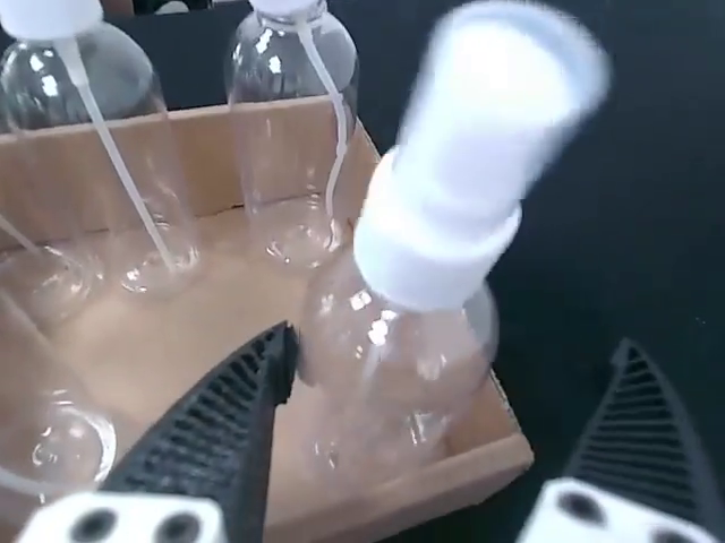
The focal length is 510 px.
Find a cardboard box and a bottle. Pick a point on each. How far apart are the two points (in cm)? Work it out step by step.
Cardboard box: at (139, 351), depth ~ 19.5 cm
Bottle: at (292, 51), depth ~ 14.9 cm
Offset in the image plane ~ 11.4 cm
Depth offset = 19.5 - 14.9 = 4.6 cm
Total distance = sqrt(offset in the image plane**2 + depth offset**2) = sqrt(11.4**2 + 4.6**2) = 12.3 cm
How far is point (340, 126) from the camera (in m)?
0.17
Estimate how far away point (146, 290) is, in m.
0.21
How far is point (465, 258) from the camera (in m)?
0.08
